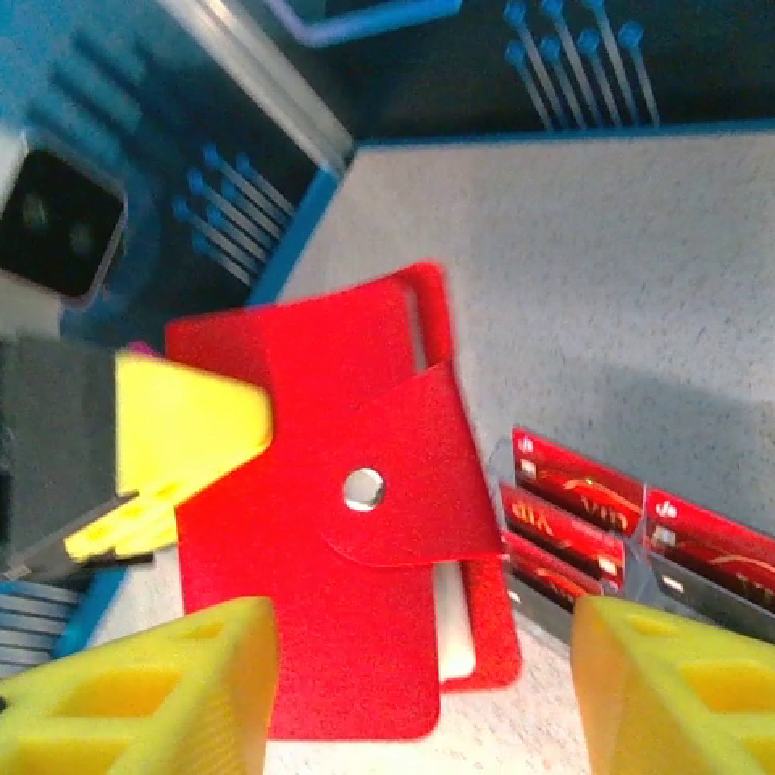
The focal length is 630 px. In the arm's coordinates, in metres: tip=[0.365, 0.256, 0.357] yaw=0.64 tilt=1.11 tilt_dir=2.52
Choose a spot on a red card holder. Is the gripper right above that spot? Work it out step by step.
Red card holder: pixel (344, 573)
Going straight down, the gripper lands at: (757, 743)
Offset right in the image ≈ -0.043 m
Offset up in the image ≈ 0.024 m
Image right, in the arm's axes = (cos(yaw), sin(yaw)) = (cos(0.64), sin(0.64)) = (0.802, 0.597)
Image up, in the arm's axes = (-sin(yaw), cos(yaw)) = (-0.597, 0.802)
Move = offset right × image right + offset up × image up = -0.043 × (0.802, 0.597) + 0.024 × (-0.597, 0.802) = (-0.049, -0.006) m
Target = tip + move = (0.365, 0.256) + (-0.049, -0.006) = (0.316, 0.250) m
Length of the move = √((-0.049)² + (-0.006)²) = 0.049 m
Lined up (within 0.02 m)? 0.049 ≥ 0.02, so no
